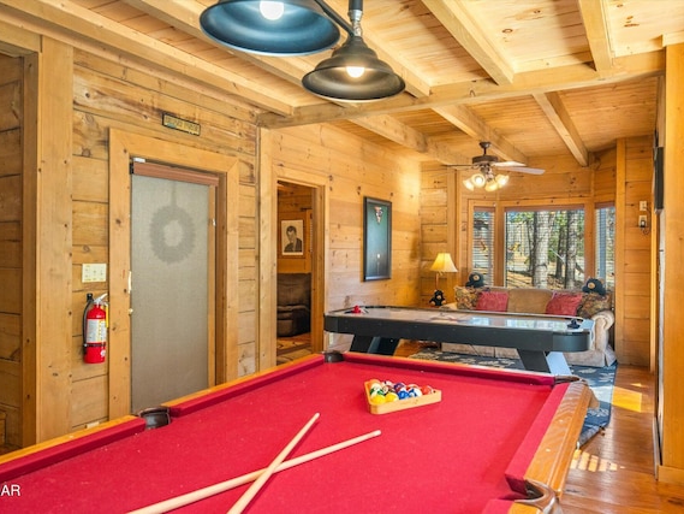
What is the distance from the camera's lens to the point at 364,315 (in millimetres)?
4251

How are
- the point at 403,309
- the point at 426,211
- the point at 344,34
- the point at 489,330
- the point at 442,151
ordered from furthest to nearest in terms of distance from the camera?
the point at 426,211
the point at 442,151
the point at 403,309
the point at 489,330
the point at 344,34

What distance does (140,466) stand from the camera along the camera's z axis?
1.33m

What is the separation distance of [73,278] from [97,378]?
0.63 m

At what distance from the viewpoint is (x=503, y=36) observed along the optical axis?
286 centimetres

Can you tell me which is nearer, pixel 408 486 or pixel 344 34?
pixel 408 486

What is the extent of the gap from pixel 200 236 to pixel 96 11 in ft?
5.34

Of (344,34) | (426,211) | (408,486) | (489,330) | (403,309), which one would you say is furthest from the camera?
(426,211)

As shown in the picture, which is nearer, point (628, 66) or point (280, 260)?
point (628, 66)

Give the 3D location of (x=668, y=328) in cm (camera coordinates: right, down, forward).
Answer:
(181, 39, 273)

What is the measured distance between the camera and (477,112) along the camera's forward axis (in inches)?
189

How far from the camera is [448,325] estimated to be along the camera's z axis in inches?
151

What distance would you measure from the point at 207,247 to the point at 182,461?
2.66 meters

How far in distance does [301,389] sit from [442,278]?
18.8 feet

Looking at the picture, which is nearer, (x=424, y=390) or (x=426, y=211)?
(x=424, y=390)

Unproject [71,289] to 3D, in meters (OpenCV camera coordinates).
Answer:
(-1.53, 0.18, 2.86)

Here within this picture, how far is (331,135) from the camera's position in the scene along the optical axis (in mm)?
5425

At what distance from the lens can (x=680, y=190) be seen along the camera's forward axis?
2.69 metres

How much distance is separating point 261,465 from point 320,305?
400 centimetres

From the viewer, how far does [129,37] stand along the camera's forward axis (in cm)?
286

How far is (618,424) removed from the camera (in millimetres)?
3693

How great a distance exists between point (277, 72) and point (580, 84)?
1926mm

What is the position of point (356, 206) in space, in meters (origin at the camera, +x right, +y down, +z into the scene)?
(0.17, -0.60, 5.96)
